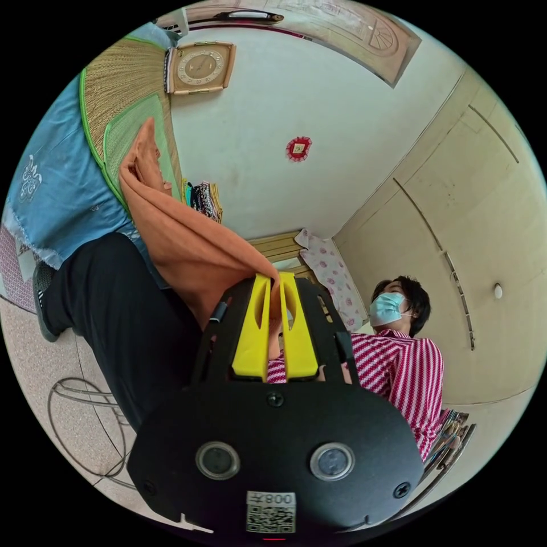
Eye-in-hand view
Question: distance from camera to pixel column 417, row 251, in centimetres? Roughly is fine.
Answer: 210 centimetres

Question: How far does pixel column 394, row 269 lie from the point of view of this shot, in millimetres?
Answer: 2587 millimetres

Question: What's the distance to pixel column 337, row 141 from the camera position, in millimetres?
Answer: 1402 millimetres

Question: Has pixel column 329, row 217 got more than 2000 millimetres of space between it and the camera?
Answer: yes

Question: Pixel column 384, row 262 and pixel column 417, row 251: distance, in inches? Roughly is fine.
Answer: 29 inches

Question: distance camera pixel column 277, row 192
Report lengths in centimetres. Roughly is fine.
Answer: 202 centimetres

